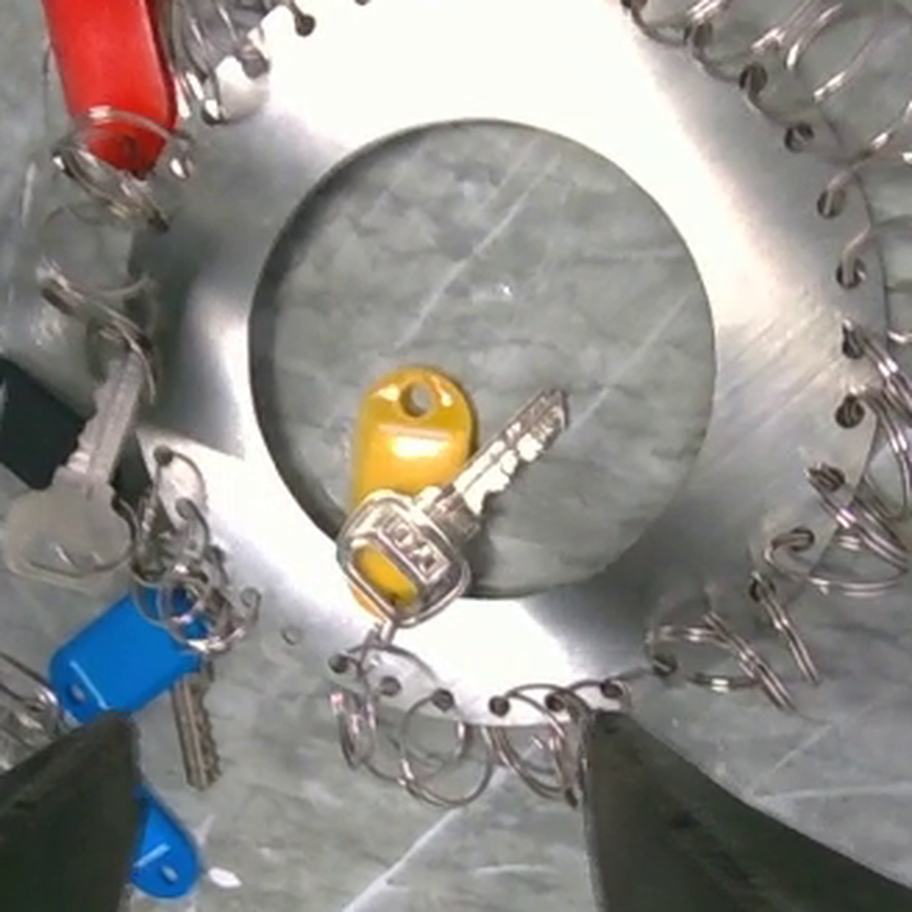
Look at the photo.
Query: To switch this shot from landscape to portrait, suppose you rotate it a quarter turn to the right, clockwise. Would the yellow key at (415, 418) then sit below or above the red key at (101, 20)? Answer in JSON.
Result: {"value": "below"}
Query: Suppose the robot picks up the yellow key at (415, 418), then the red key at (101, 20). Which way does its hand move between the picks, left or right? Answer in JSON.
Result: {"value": "left"}
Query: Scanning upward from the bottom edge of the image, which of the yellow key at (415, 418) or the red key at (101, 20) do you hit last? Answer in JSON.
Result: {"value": "the red key"}
